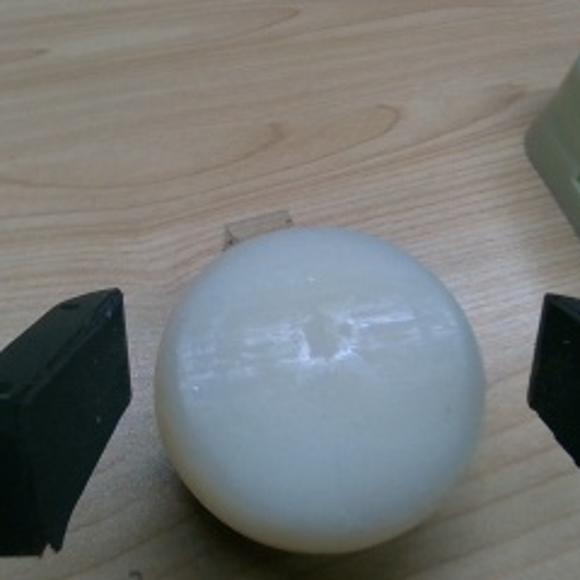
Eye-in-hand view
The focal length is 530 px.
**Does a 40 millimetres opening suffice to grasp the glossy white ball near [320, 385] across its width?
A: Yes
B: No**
B

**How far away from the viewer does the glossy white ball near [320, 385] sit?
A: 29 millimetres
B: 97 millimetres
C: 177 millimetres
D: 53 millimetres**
B

